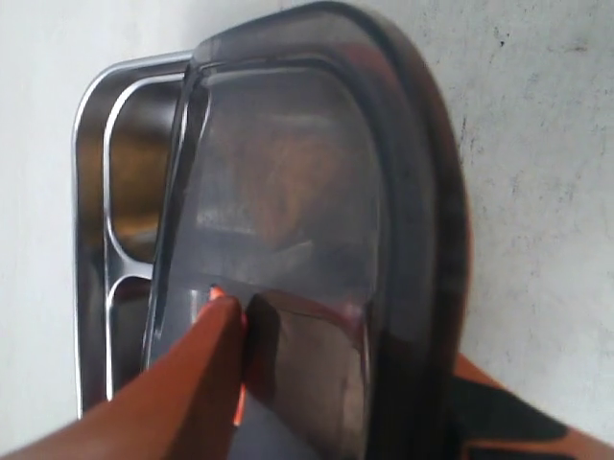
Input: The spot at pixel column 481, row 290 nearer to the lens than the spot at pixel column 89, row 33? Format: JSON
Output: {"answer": true}
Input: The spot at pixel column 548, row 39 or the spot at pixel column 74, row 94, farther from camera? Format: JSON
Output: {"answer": "spot at pixel column 74, row 94"}
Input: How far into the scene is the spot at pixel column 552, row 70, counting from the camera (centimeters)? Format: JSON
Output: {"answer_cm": 15.9}
